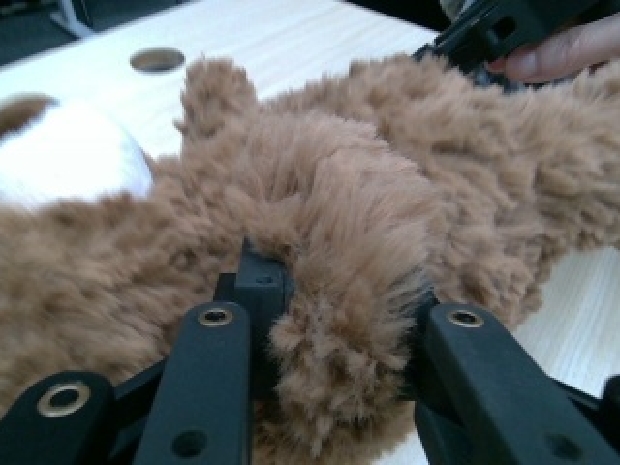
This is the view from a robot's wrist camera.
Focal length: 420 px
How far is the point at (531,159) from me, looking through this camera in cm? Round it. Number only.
11
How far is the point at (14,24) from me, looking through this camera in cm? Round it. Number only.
177
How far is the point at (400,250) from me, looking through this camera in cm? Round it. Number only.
8
